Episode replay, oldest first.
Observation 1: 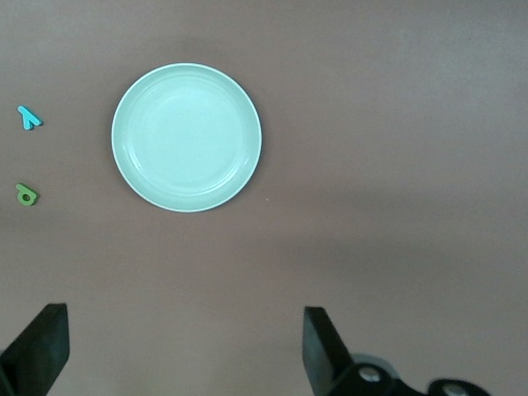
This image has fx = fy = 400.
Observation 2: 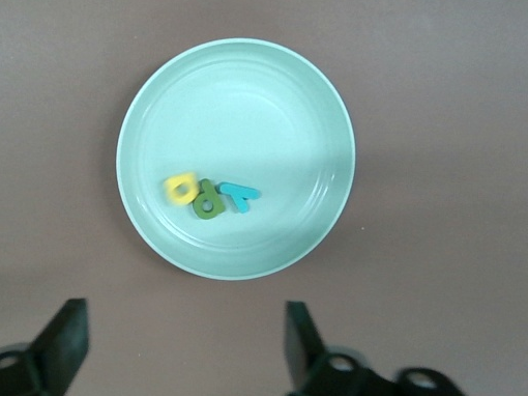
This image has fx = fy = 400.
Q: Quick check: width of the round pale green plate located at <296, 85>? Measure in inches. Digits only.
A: 7.8
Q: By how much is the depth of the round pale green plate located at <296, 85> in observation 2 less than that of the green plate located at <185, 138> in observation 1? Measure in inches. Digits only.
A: 8.6
